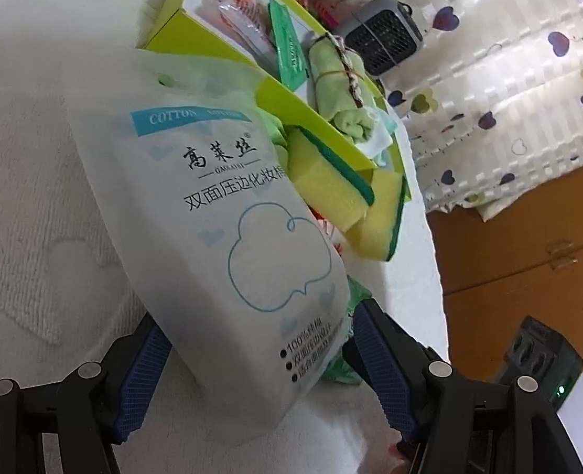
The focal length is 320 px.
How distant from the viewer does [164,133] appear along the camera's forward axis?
0.103 m

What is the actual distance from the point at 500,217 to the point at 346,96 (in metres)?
1.012

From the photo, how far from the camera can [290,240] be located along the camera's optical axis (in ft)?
0.391

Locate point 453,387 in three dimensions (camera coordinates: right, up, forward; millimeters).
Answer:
(43, -39, 70)

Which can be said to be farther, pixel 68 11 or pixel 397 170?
pixel 397 170

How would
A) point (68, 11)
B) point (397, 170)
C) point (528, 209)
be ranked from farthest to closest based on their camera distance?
point (528, 209) → point (397, 170) → point (68, 11)

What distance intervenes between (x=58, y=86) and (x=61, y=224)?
0.200 ft

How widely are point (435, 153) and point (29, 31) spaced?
3.576 ft

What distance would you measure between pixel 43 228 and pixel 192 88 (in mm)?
89

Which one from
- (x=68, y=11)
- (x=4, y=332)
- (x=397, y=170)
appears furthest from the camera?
(x=397, y=170)

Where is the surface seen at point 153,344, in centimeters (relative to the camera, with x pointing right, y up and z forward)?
(-4.2, -3.4, 8.9)

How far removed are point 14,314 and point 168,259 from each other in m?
0.056

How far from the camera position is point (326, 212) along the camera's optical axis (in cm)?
17.5

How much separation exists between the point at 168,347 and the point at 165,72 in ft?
0.368

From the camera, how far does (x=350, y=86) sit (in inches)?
9.78

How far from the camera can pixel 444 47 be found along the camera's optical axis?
1.797ft

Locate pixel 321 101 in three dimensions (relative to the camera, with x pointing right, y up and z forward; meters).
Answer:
(0.027, 0.112, 0.253)

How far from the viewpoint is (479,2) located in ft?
1.448

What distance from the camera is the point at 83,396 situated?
0.197 ft

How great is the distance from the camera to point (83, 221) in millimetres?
100

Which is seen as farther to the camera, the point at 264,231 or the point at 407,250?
the point at 407,250

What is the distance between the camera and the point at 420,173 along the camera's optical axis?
1019 millimetres

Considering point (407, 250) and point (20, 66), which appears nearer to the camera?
point (20, 66)
